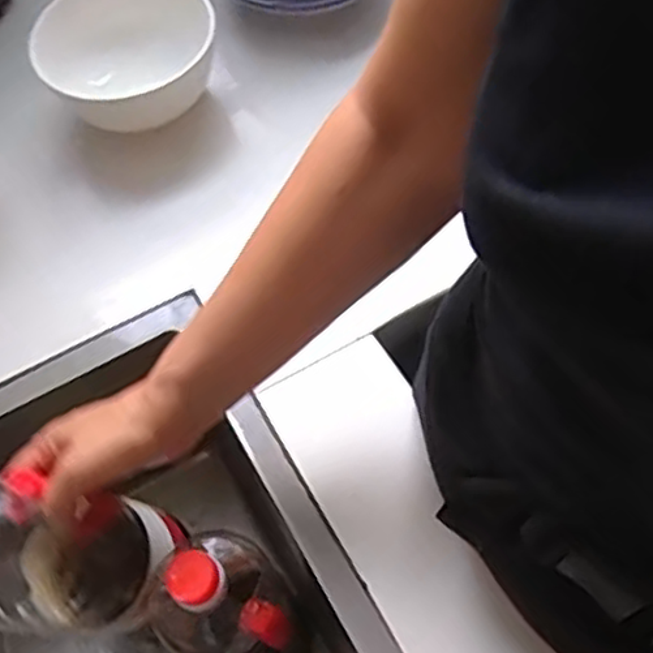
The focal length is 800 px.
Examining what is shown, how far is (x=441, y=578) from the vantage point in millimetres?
515

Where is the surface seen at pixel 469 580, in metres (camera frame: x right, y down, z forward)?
(0.092, 0.163, 0.513)

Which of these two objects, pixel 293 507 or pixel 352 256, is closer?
pixel 352 256

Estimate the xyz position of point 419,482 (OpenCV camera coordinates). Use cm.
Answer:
(6.3, 10.6, 54.3)

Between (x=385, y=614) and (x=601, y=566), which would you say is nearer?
(x=601, y=566)

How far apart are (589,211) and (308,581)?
521mm

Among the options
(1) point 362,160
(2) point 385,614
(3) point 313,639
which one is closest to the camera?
(1) point 362,160

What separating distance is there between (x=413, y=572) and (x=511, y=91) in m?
0.35

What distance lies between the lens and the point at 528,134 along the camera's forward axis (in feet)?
0.81

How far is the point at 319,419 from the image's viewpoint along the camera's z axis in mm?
569

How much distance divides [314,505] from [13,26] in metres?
0.58

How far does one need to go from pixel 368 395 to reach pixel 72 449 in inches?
8.34

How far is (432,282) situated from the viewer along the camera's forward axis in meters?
0.60

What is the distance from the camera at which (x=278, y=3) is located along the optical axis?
70.7 centimetres

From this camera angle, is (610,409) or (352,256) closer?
(610,409)

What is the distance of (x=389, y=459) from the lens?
0.55 meters

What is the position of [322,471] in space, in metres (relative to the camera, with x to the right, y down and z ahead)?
(-0.003, 0.100, 0.551)

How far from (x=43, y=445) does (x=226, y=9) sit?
492 mm

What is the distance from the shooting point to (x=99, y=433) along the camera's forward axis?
460 millimetres

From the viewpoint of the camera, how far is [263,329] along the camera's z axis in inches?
17.73

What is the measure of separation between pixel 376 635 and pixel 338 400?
0.16 m

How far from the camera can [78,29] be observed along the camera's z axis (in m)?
0.67

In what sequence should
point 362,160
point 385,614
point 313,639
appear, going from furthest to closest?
1. point 313,639
2. point 385,614
3. point 362,160
